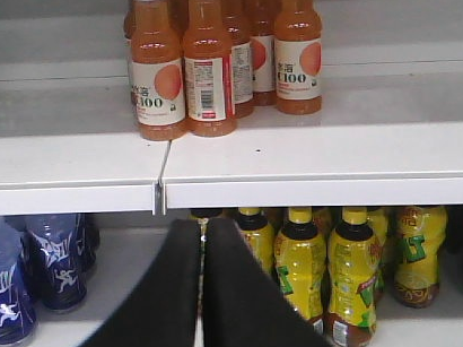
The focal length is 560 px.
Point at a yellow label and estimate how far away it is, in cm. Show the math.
Position in the image: (298, 257)
Opposite edges: (279, 279), (321, 280)
Size in the image = sqrt((321 - 279)**2 + (280 - 279)**2) = 42 px
True size ~ 5.4 cm
Distance = focal length * true size / size in the image = 560 * 5.4 / 42 = 72.0 cm
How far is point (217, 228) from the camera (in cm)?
11.1
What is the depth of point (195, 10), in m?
0.672
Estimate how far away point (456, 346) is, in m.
0.746
